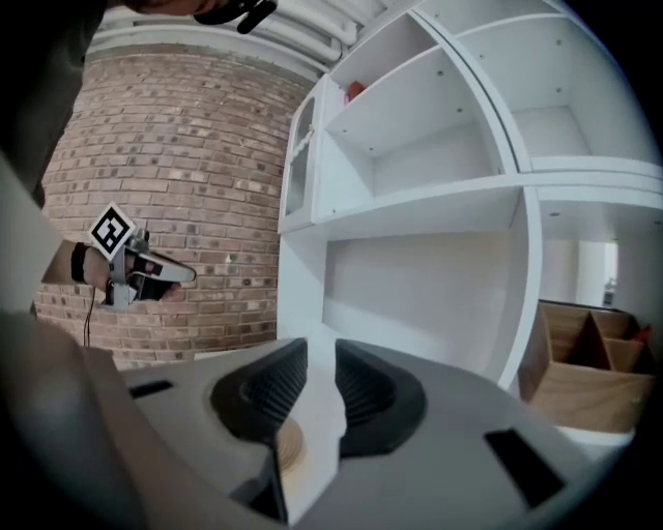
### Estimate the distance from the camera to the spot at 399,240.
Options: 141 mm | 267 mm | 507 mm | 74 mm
507 mm

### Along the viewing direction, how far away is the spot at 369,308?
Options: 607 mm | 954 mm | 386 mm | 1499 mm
607 mm

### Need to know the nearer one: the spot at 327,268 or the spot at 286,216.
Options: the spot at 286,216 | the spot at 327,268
the spot at 286,216

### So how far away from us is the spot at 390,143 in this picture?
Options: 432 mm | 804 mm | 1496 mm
432 mm

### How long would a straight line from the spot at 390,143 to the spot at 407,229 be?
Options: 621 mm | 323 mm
323 mm

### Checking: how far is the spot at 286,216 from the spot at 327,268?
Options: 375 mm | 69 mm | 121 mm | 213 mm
375 mm

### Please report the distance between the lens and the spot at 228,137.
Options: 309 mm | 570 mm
570 mm

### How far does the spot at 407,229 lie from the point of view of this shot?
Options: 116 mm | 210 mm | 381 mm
381 mm

